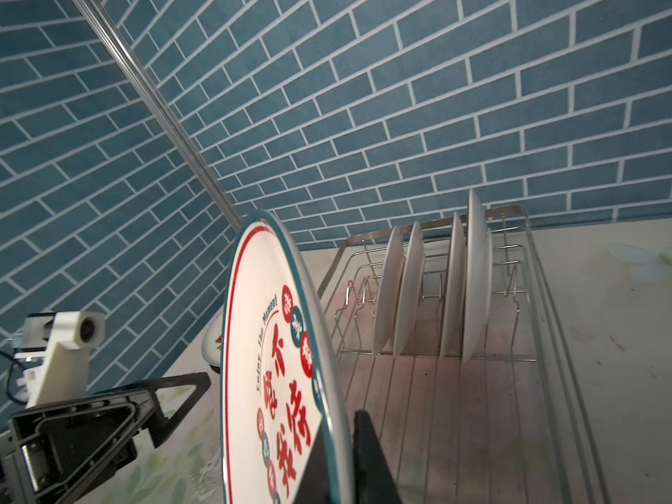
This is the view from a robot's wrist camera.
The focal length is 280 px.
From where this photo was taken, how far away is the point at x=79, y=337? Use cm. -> 24cm.
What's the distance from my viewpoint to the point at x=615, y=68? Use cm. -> 38cm.
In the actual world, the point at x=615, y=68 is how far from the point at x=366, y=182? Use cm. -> 42cm.
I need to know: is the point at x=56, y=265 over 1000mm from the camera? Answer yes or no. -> No.
